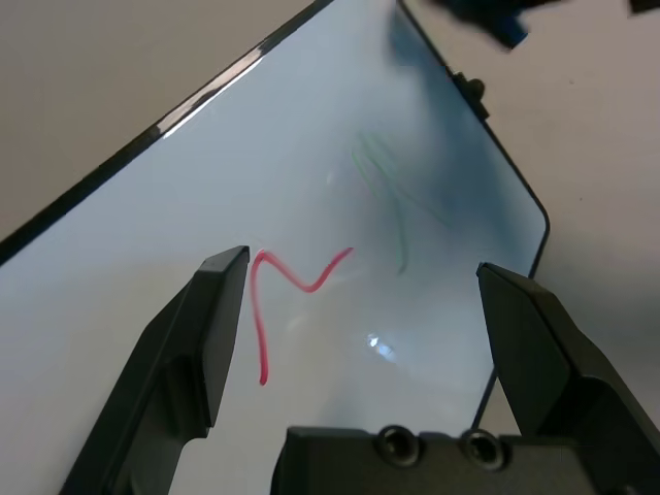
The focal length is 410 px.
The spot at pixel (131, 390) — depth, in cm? 7 centimeters
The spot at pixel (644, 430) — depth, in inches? 3 inches
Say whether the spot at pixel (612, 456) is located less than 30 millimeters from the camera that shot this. No
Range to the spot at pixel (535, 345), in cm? 9 centimeters
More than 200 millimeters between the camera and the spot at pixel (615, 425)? No
